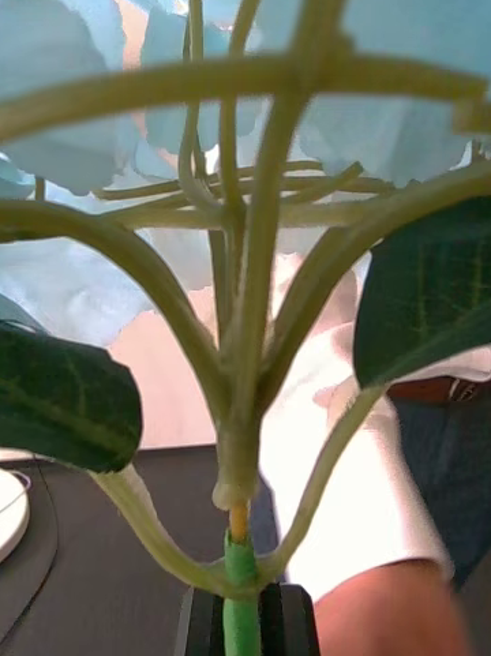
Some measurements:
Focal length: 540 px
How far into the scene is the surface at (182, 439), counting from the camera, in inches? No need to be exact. Depth: 82 inches.
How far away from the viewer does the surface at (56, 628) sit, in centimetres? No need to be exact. Estimated at 135 centimetres.
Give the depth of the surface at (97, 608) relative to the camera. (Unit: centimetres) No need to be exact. That's 140 centimetres.
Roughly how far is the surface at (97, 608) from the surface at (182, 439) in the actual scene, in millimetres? Roughly 755 millimetres in a straight line.
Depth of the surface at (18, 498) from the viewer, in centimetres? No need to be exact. It's 172 centimetres away.
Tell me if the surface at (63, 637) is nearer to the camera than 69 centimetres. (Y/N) N
